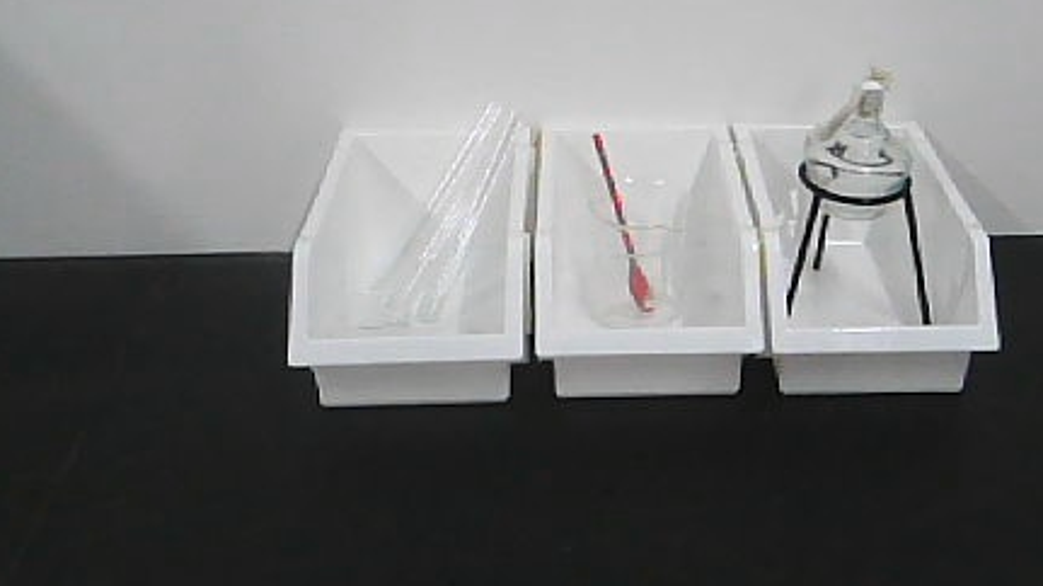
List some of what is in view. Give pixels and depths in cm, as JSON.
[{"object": "clear glass tubes", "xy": [453, 216], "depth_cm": 97.2}]
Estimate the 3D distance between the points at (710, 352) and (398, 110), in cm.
33.7
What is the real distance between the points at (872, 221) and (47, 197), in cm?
69.3
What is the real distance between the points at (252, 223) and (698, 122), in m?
0.39
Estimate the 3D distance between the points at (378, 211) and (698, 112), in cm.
27.8
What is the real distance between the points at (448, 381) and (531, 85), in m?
0.26
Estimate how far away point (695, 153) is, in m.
0.98
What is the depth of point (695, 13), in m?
0.95
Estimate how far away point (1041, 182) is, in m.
1.03
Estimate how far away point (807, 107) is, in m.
0.98
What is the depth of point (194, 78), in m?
0.95
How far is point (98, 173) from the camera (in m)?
0.99
